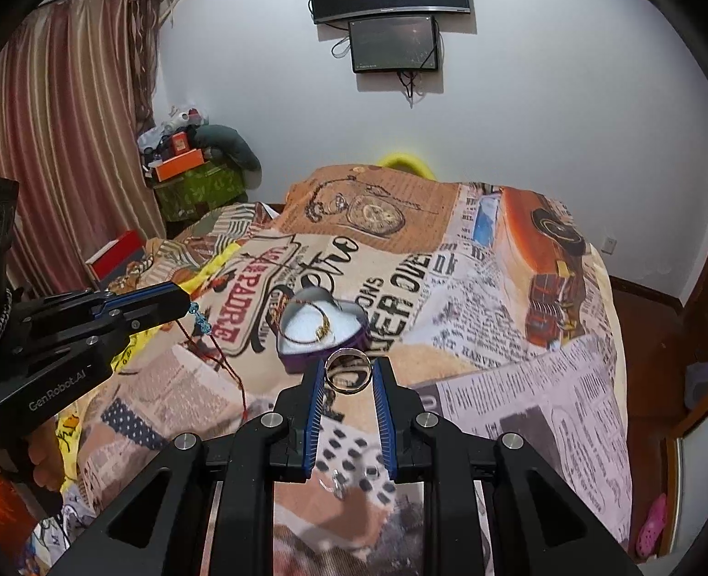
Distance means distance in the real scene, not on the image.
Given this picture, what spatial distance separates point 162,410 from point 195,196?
1456 millimetres

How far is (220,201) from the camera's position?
59.88 inches

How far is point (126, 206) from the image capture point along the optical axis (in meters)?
1.297

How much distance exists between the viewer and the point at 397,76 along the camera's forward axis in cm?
104.0

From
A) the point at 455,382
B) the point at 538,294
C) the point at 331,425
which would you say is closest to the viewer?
the point at 331,425

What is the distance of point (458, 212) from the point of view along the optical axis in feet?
2.153

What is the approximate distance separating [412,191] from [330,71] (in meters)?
0.975

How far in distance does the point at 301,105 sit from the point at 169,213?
1050 millimetres

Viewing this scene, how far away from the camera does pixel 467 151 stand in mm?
1160

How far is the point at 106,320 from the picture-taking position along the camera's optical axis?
93 millimetres

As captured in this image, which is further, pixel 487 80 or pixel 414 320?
pixel 487 80

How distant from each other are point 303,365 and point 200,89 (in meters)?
2.011

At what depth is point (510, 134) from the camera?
1023 mm

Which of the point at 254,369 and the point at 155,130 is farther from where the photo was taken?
the point at 155,130

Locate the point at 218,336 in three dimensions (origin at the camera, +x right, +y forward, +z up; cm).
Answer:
(-17.0, 32.3, -6.0)

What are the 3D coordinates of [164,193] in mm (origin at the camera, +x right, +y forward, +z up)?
(-1137, 1366, 587)

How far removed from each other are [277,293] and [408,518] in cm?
31.0

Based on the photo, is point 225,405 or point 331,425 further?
point 225,405

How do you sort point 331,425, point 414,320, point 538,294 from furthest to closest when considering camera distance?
1. point 538,294
2. point 414,320
3. point 331,425

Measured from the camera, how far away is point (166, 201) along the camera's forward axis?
1.415 metres

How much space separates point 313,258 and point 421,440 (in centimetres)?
42.1

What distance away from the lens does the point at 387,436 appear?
0.237 ft

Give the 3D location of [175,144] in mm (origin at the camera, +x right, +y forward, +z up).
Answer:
(-942, 1148, 778)
